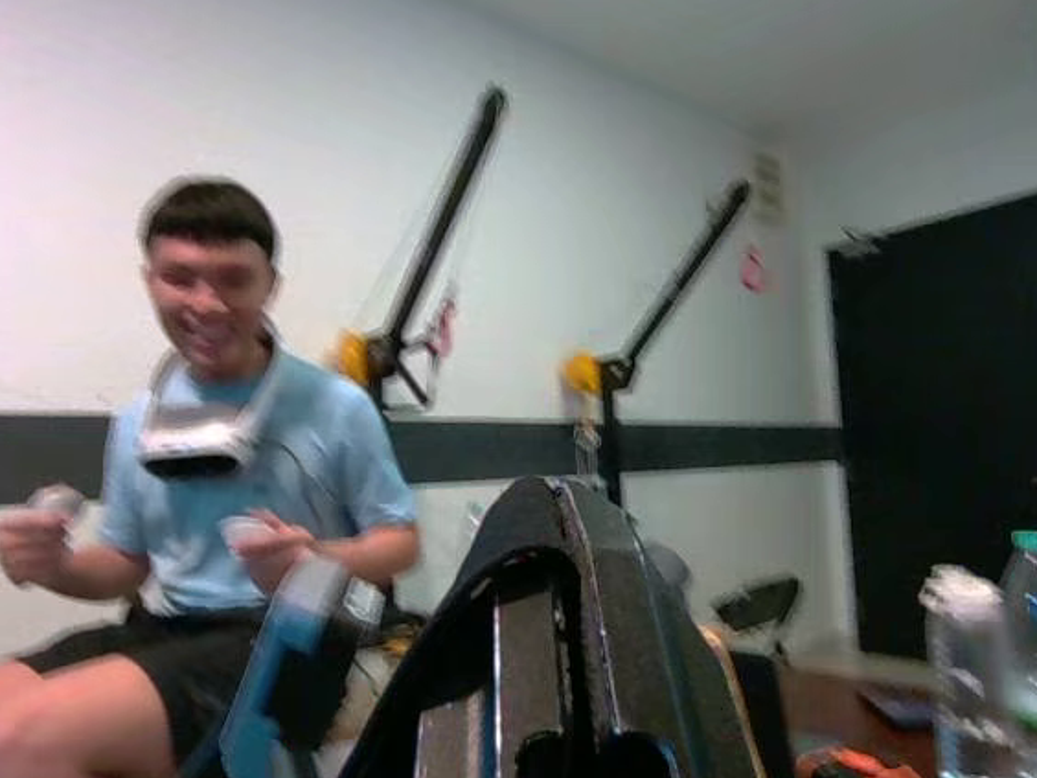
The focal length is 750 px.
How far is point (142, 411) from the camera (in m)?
1.203
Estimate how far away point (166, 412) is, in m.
1.171
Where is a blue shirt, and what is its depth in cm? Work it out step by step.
Position in the image: (324, 469)
Endpoints: (102, 538), (383, 429)
Size in pixels = √((383 − 102)² + (538 − 429)²) = 301 px
Physical size ≈ 49.5 cm
Distance from the camera = focal length × physical size / size in pixels = 750 × 49.5 / 301 = 123.3 cm
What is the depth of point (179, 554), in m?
1.180
